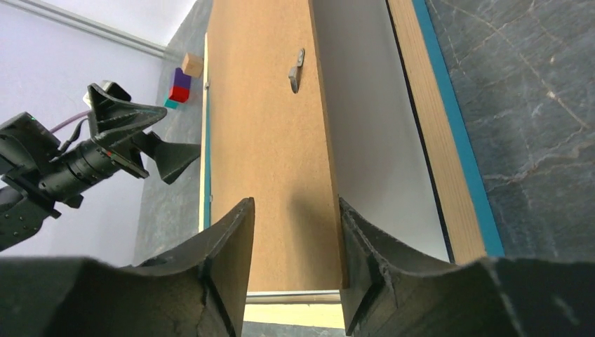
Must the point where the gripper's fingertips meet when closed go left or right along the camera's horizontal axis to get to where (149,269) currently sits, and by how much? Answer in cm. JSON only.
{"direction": "left", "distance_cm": 2.7}

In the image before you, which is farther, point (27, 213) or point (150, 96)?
point (150, 96)

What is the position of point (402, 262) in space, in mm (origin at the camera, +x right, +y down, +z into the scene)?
(25, 22, 71)

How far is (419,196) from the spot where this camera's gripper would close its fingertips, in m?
0.078

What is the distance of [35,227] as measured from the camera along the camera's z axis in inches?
15.54

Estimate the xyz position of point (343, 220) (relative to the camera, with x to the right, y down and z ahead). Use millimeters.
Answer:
(18, 19, 113)

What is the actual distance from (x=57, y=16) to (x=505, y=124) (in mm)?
1046

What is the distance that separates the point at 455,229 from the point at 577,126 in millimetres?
67

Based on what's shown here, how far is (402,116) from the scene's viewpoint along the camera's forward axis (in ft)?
0.638

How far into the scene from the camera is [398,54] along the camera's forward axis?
20.4 cm

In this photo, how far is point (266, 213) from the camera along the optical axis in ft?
0.615

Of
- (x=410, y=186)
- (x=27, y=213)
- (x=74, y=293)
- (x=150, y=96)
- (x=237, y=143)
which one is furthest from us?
(x=150, y=96)

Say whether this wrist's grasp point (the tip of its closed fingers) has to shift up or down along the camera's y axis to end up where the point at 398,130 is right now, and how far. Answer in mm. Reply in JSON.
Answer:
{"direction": "up", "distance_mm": 42}

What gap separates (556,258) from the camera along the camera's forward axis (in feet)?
0.410

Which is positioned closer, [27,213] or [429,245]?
[429,245]

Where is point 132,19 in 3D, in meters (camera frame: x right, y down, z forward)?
(-0.441, -0.407, 0.814)

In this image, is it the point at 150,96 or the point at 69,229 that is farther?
the point at 150,96

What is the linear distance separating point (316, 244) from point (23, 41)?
100.6cm

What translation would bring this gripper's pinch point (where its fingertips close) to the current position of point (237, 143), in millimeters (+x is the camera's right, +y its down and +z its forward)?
(-50, -40, 120)

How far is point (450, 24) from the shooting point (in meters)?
0.179

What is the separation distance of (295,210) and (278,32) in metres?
0.122

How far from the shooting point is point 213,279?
7.3 centimetres

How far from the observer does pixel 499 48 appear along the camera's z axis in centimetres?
15.5

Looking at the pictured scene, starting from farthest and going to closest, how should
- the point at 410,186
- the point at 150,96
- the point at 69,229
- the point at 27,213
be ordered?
the point at 150,96
the point at 69,229
the point at 27,213
the point at 410,186

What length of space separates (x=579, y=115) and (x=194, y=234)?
453 mm

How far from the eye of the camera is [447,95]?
6.74 inches

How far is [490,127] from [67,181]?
18.59 inches
